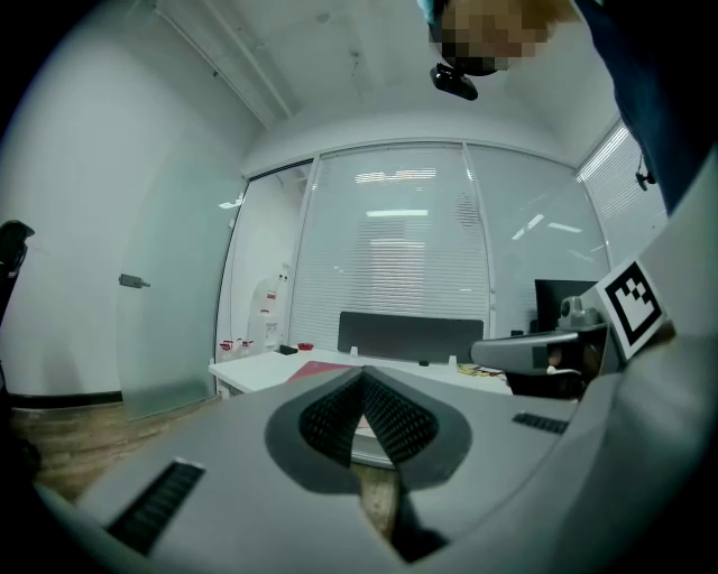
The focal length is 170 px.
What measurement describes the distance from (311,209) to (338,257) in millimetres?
501

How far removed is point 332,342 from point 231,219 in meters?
1.699

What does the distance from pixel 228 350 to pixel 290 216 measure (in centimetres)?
184.5

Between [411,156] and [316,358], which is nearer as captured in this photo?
[316,358]

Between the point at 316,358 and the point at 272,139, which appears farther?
the point at 272,139

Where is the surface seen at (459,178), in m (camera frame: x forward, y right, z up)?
(0.988, 0.725, 0.789)

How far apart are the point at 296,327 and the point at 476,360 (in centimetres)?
112.6

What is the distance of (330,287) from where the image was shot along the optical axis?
1.091 metres

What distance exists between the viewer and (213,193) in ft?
4.082

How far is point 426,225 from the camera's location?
99.6 centimetres

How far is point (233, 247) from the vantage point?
66.41 inches

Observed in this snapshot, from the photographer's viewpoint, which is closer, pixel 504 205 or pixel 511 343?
pixel 511 343

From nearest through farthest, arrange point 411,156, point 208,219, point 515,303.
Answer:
point 515,303 < point 411,156 < point 208,219

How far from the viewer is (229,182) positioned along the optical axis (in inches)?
54.48

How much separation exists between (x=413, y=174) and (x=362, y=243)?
667mm

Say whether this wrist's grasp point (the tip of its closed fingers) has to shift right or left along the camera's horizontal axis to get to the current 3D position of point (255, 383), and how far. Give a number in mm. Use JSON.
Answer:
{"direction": "left", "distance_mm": 346}

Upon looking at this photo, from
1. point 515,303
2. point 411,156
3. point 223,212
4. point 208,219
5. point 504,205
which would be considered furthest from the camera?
point 223,212

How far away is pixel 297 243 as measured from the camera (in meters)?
1.205

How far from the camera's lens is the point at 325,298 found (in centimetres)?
108.8

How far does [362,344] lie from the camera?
0.937 meters

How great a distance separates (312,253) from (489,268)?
1154mm

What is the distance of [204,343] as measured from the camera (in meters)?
1.275

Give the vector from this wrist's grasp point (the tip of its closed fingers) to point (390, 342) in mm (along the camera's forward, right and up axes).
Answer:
(790, 170, -247)

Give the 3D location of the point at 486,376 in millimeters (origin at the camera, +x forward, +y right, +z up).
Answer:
(601, 571, -395)

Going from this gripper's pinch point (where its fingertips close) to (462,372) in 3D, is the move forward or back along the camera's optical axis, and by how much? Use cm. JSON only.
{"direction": "forward", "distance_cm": 57.4}

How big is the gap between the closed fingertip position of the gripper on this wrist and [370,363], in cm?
80.1

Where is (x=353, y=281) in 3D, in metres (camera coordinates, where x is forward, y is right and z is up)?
(1.057, -0.029, 0.039)
